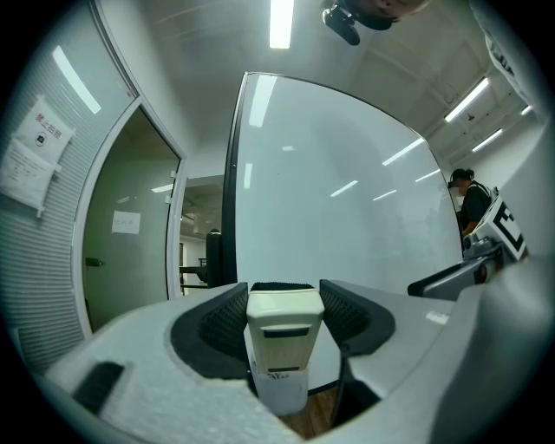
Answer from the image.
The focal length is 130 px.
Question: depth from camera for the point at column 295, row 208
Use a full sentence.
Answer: The point at column 295, row 208 lies at roughly 20.9 cm from the camera.

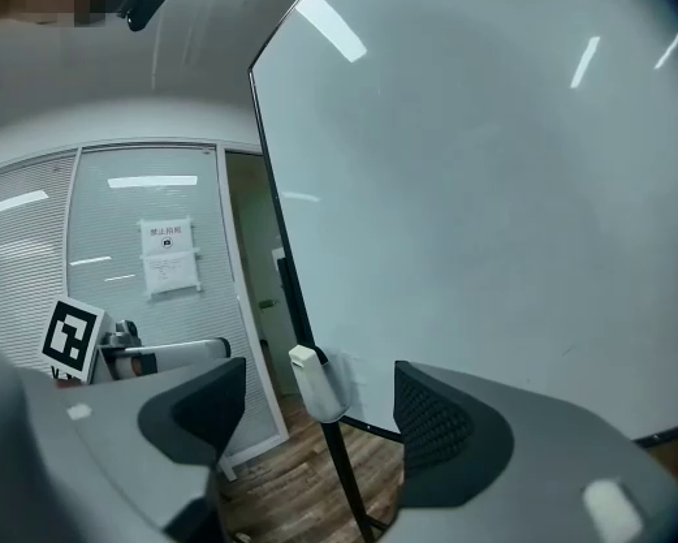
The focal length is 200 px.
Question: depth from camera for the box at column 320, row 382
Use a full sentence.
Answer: The box at column 320, row 382 lies at roughly 25.1 cm from the camera.

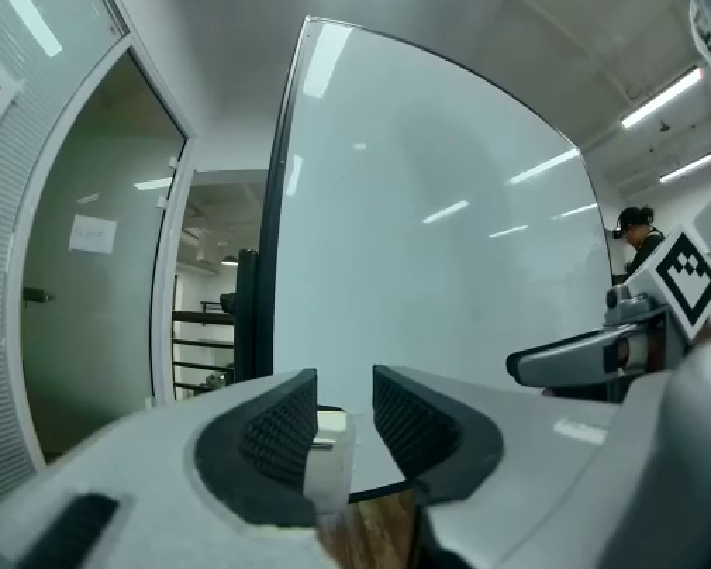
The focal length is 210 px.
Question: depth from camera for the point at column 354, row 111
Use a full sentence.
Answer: The point at column 354, row 111 lies at roughly 26.2 cm from the camera.

